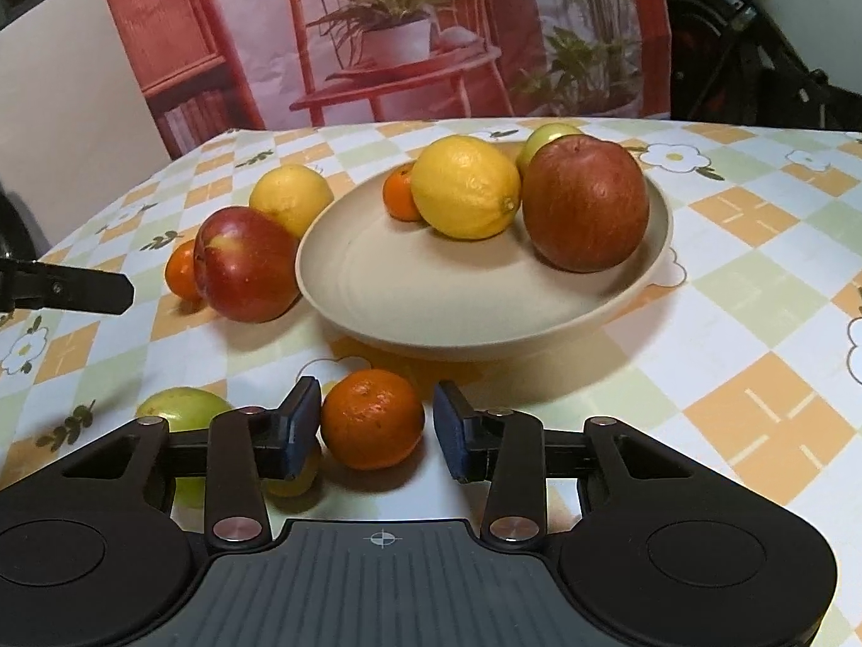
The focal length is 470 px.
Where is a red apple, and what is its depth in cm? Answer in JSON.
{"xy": [242, 254], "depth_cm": 22.8}
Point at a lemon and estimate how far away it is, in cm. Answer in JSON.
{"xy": [466, 188], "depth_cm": 22.1}
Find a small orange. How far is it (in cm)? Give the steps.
Position in the image: (372, 413)
Opposite edges: (373, 369), (373, 469)
Span in the image = 469 - 369 = 100 px
Physical span ≈ 3.0 cm
Depth = focal length * physical span / span in the image = 470 * 3.0 / 100 = 14.1 cm
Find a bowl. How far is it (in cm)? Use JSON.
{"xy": [410, 291], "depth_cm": 23.6}
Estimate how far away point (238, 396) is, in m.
0.213
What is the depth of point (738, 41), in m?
0.758
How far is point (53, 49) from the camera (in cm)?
93.4
